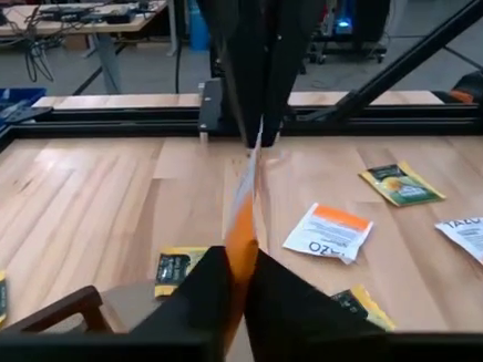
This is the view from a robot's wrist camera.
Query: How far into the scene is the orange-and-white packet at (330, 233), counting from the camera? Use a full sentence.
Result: From where the picture was taken, the orange-and-white packet at (330, 233) is about 0.37 m away.
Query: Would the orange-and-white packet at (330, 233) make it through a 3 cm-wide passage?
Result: No
